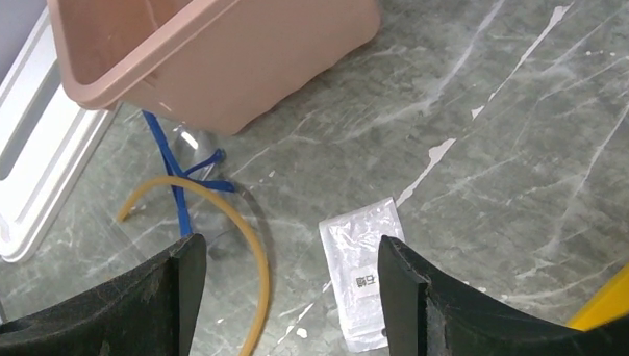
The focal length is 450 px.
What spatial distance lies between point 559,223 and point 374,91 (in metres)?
0.161

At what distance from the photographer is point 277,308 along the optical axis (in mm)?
342

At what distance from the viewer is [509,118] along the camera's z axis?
303 mm

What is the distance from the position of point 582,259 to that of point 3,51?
68.3cm

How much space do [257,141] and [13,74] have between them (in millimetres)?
394

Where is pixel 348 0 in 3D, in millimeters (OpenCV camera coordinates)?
(23, -119, 306)

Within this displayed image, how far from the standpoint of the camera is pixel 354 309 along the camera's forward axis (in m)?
0.310

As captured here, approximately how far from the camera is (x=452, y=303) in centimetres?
8.6

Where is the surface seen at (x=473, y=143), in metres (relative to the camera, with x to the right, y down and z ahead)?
(0.108, -0.024, 0.309)

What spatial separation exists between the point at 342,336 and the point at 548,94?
21.4 centimetres

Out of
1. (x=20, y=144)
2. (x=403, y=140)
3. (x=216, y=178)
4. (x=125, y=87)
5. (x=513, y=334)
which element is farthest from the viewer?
(x=20, y=144)

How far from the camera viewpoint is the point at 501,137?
0.302 m

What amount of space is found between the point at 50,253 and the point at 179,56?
1.070 ft

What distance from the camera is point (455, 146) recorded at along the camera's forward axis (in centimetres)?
31.4

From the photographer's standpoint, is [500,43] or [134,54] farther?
[500,43]

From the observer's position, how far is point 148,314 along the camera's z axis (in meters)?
0.097

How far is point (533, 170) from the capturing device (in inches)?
11.34

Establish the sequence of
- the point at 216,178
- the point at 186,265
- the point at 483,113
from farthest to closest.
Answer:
the point at 216,178, the point at 483,113, the point at 186,265

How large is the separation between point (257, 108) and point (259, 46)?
8.0cm

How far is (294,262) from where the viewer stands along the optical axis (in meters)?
0.346

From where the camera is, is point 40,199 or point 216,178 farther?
point 40,199

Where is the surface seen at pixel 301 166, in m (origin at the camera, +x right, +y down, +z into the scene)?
(-0.011, -0.010, 0.365)
